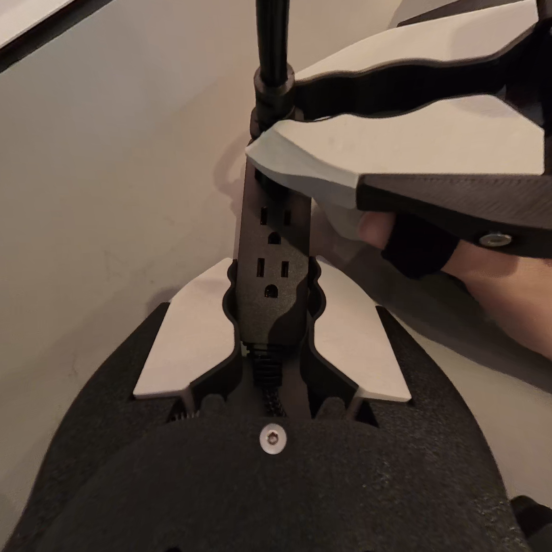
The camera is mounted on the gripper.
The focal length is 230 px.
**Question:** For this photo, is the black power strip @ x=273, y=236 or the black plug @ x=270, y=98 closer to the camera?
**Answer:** That's the black plug.

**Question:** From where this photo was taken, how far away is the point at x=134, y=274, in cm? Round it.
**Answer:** Maybe 14 cm.

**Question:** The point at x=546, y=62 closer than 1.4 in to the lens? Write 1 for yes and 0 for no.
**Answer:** 0

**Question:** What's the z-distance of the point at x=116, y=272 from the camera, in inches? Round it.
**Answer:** It's about 6 in away.

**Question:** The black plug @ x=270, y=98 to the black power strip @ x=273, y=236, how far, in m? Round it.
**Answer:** About 0.06 m.

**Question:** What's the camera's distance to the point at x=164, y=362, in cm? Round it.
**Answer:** Somewhere near 7 cm.

